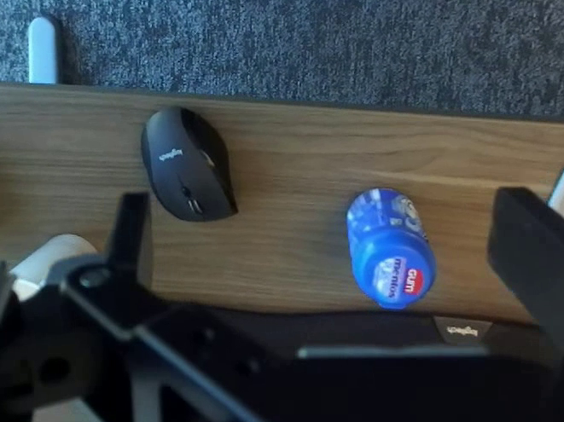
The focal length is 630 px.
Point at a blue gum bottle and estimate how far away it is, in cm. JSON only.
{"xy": [390, 251], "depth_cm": 42.2}
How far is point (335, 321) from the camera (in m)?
0.543
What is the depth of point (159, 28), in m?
1.242
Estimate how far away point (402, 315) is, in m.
0.530
